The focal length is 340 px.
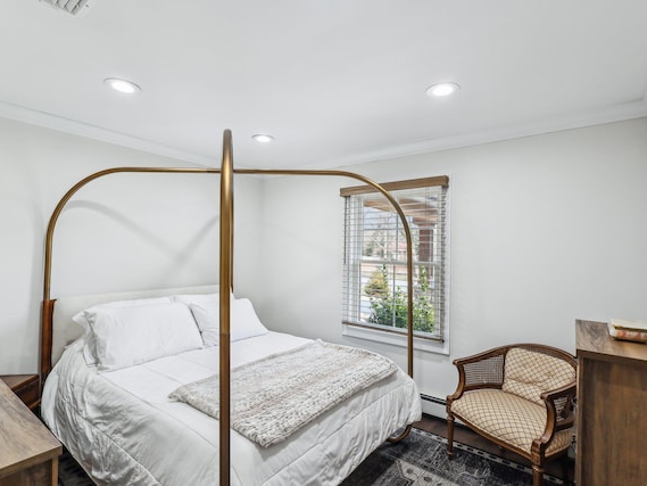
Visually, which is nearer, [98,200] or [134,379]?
[134,379]

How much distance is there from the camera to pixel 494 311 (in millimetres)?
2707

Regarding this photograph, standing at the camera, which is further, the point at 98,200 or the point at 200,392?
the point at 98,200

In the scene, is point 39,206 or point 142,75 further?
point 39,206

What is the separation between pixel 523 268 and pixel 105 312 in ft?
10.3

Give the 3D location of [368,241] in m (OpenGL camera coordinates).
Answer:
(0.46, 0.01, -3.43)

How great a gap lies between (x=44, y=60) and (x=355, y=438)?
2663 millimetres

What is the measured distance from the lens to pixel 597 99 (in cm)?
213

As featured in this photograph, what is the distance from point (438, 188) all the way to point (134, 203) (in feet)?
9.01

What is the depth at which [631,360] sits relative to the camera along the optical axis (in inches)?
43.2

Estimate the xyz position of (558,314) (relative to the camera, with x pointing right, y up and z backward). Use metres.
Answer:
(1.71, -0.52, -2.44)

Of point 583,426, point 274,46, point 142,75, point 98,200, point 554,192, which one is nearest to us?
point 583,426

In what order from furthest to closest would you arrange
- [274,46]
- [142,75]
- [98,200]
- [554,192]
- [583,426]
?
[98,200] → [554,192] → [142,75] → [274,46] → [583,426]

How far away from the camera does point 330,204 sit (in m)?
3.68

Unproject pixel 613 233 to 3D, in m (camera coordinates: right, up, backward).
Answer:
(1.96, 0.06, -2.25)

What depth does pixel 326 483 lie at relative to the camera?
67.8 inches

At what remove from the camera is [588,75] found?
1861 millimetres

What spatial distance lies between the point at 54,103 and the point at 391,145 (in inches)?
102

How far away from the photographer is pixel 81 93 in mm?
2238

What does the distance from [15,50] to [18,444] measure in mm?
1822

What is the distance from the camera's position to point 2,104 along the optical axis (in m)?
2.40

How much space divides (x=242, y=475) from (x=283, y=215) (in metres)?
2.98

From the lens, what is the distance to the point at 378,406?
7.11 ft
